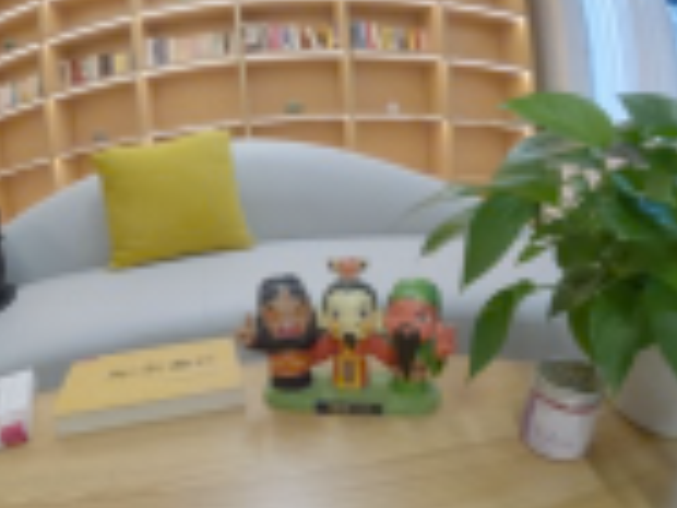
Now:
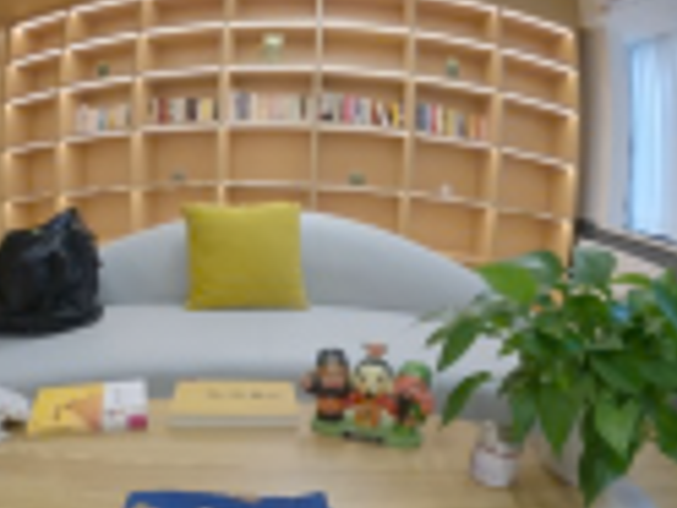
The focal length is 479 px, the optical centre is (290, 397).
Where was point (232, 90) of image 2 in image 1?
[146, 37]
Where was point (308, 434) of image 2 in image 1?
[261, 413]
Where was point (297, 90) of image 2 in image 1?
[218, 27]
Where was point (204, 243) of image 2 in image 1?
[121, 191]
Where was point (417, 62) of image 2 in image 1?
out of view
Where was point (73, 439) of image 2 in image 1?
out of view
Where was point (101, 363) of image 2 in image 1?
[2, 355]
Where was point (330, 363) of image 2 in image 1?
[280, 297]
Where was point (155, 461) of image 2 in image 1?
[31, 498]
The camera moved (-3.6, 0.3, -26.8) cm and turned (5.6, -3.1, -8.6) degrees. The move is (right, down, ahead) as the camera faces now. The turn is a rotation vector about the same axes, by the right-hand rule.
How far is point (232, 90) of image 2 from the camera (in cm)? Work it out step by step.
In image 1: (146, 37)
Lens distortion: too large to triangulate
Depth by eye ≈ 257.6 cm
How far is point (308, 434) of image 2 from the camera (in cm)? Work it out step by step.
In image 1: (261, 413)
Lens distortion: small
Without the rotation = (261, 413) rotated by (-5.6, 3.1, 8.6) degrees = (281, 457)
Parallax in x = 281 - 308 = -27 px
Pixels from centre = 281 - 290 = -9 px
Depth = (focal length * move right - pixels from centre * move ahead) / parallax = (479 * (-3.6) - (-9) * (-26.8)) / (-27) = (-1724.4 - 241.2) / (-27) = -1965.6 / (-27) = 72.8 cm
